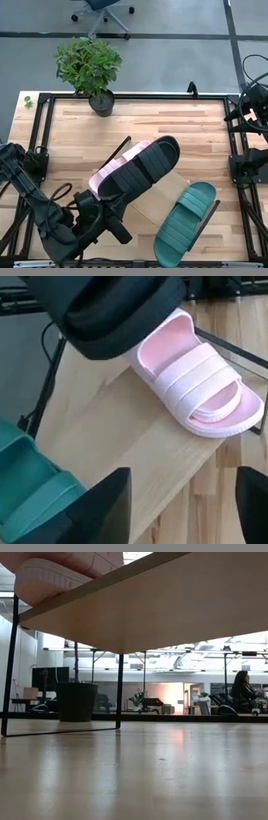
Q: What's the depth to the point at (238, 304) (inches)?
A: From where the picture was taken, the point at (238, 304) is about 31.3 inches away.
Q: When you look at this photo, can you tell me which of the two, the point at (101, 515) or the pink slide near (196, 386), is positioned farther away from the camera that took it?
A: Comparing the pink slide near (196, 386) and the point at (101, 515), the more distant object is the pink slide near (196, 386).
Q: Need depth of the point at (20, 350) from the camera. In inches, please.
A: The photo places the point at (20, 350) at a depth of 85.9 inches.
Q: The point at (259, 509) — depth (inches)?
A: The estimated depth of the point at (259, 509) from the camera is 3.3 inches.
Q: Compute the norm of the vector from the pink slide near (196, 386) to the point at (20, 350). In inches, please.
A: The real-world distance between the pink slide near (196, 386) and the point at (20, 350) is approximately 76.9 inches.
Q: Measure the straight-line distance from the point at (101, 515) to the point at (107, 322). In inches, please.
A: The vector from the point at (101, 515) to the point at (107, 322) has a length of 6.4 inches.
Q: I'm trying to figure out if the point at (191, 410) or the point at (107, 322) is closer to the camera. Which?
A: Checking the point at (191, 410) against the point at (107, 322), the one with less depth is the point at (107, 322).
